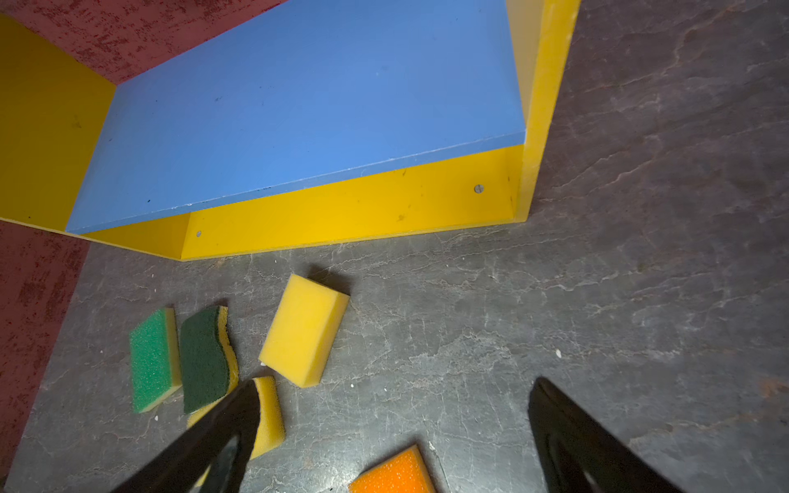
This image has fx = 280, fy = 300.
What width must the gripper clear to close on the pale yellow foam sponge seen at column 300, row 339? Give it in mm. 74
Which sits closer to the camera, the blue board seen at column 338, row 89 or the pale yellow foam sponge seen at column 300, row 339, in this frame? blue board
